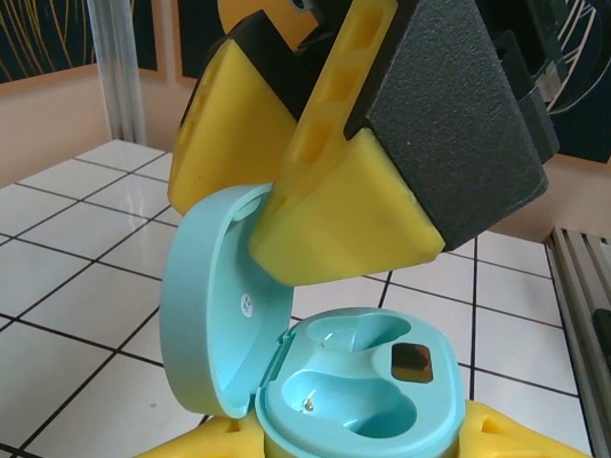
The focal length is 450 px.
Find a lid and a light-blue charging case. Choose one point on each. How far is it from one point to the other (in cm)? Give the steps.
Lid: pixel (225, 312), depth ≈ 9.0 cm
Light-blue charging case: pixel (354, 391), depth ≈ 8.9 cm
Offset across the image ≈ 3.0 cm
Depth offset = 9.0 - 8.9 = 0.1 cm
Total distance = √(offset across the image² + depth offset²) = √(3.0² + 0.1²) = 3.0 cm
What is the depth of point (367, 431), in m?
0.086
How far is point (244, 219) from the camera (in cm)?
9.6
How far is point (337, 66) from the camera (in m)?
0.094
